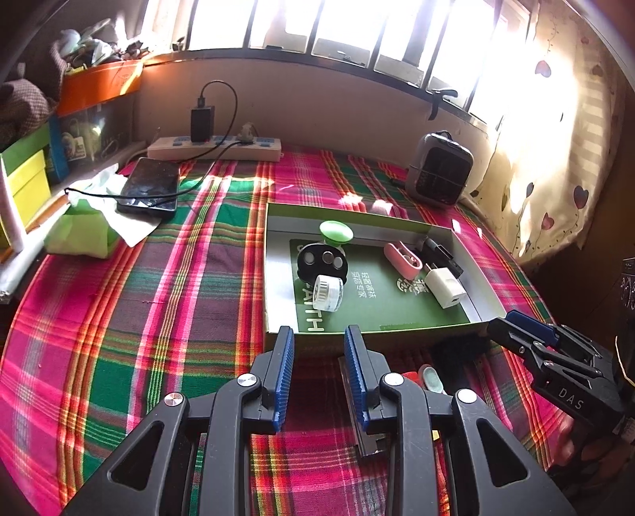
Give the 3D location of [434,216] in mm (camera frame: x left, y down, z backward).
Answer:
(-213, -96, -398)

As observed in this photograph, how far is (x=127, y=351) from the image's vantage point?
0.133 m

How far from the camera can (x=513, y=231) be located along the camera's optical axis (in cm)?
49.0

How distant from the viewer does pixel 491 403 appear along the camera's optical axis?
161mm

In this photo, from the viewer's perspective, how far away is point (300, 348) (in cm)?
15.4

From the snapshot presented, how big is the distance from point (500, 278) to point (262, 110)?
56.7cm

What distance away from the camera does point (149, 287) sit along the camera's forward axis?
0.177 meters

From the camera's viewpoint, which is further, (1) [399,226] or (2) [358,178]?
(2) [358,178]

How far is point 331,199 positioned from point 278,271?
0.168 metres

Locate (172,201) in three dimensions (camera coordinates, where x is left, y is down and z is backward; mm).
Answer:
(171, -81, -247)

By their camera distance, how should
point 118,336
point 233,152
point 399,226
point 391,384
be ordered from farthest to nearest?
point 233,152 > point 399,226 > point 118,336 > point 391,384

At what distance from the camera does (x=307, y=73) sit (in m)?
0.398

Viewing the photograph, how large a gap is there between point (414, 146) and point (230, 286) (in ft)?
1.848

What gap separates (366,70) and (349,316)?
521mm

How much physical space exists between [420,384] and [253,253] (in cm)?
18.7

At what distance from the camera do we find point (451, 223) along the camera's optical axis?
15.89 inches

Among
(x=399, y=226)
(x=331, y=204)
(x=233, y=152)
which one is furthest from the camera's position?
(x=233, y=152)

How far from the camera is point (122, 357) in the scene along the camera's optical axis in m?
0.129

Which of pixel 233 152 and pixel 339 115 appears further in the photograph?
pixel 339 115

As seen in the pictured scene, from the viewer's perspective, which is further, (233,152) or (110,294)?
(233,152)

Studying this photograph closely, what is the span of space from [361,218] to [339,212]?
0.028 m

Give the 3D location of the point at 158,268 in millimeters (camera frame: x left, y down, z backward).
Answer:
(147, -2, -194)

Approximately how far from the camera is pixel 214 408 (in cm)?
6.2
